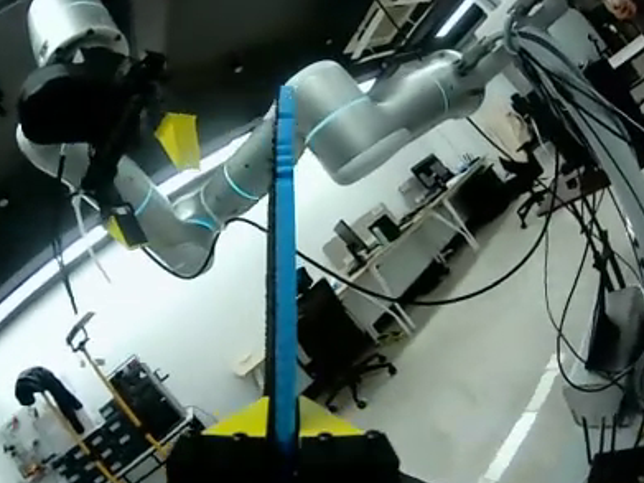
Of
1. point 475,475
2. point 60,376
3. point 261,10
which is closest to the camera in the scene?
point 475,475

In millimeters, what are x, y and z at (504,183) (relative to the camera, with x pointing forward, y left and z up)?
(4038, -2386, 787)

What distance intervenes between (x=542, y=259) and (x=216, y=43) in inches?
138.97

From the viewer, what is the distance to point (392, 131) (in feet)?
1.608

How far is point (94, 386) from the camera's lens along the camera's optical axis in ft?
8.015

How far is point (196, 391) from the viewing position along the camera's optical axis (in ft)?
9.181

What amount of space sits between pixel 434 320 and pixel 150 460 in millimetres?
2963

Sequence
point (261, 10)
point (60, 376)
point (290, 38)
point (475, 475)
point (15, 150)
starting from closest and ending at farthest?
point (475, 475) → point (15, 150) → point (60, 376) → point (261, 10) → point (290, 38)

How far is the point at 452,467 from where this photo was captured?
1.228m

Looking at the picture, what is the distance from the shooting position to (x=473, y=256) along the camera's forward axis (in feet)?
12.067

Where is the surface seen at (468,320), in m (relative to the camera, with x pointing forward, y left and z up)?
(2.470, -1.146, -0.579)

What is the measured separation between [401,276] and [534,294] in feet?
6.607

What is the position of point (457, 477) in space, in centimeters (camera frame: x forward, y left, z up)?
(114.2, -61.1, -96.5)

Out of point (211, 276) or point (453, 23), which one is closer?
point (211, 276)

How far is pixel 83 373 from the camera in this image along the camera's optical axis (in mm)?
2442

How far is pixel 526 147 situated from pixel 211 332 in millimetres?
3540

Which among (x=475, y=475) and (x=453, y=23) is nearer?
(x=475, y=475)

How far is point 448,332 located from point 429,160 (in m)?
2.614

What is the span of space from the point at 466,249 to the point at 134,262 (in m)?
3.764

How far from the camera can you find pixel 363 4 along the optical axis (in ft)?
12.414

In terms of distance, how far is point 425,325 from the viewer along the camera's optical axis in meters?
3.001

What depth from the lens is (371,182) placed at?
421.2cm
